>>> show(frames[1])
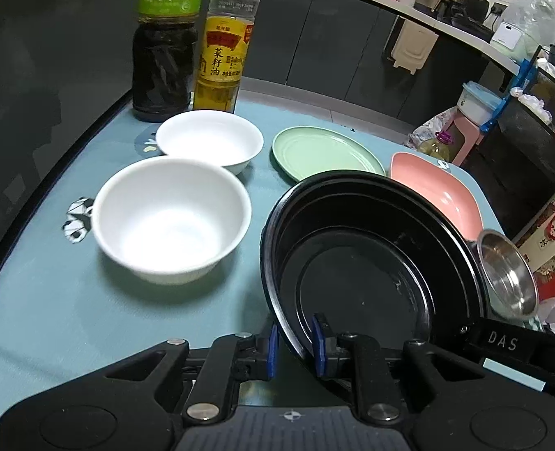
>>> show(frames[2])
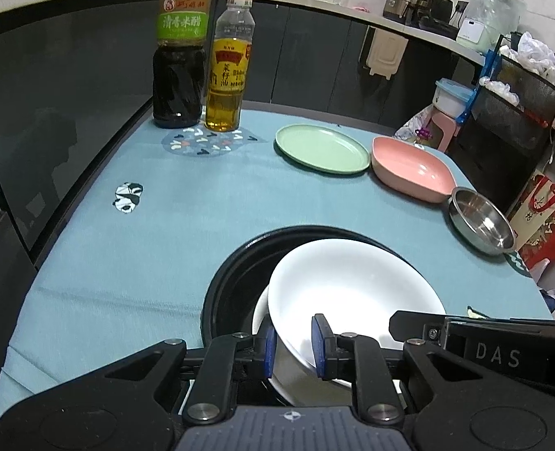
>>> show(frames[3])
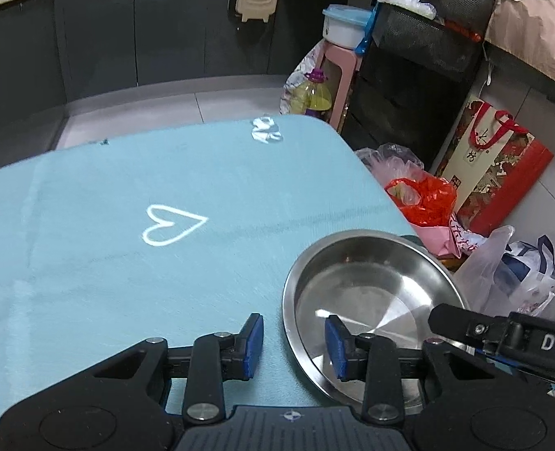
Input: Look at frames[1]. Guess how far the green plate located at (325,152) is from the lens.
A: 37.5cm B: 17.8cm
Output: A
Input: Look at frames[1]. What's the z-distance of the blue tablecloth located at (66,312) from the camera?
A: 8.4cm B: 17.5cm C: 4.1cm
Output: B
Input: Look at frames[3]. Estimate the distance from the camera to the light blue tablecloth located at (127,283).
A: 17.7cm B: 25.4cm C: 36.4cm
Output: A
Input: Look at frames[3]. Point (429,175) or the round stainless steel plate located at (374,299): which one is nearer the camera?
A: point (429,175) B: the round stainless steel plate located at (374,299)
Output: B
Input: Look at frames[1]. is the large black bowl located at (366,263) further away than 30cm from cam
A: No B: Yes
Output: A
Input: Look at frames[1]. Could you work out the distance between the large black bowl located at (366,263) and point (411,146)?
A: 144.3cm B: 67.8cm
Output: A
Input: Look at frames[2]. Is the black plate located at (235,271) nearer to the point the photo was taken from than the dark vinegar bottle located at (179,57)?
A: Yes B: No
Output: A
